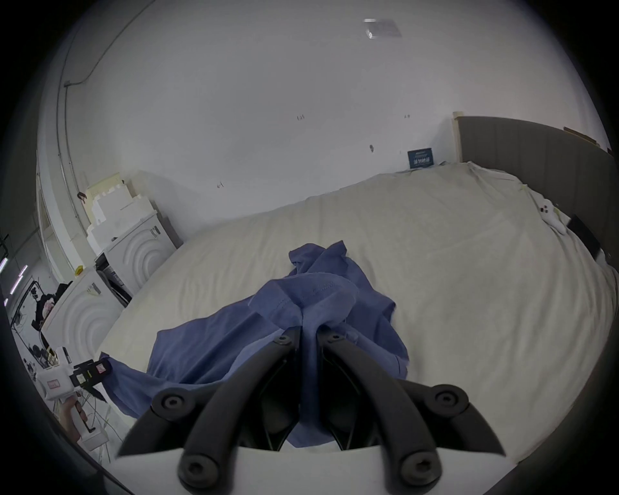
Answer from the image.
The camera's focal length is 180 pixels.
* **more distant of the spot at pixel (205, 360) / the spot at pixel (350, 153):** spot at pixel (350, 153)
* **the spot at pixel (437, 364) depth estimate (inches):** 7.5
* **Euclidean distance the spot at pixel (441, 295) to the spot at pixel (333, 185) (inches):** 36.1
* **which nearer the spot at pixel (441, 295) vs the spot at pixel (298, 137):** spot at pixel (441, 295)
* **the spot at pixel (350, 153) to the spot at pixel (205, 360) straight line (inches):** 44.1
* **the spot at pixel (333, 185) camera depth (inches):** 41.8
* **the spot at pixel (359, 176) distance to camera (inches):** 40.2
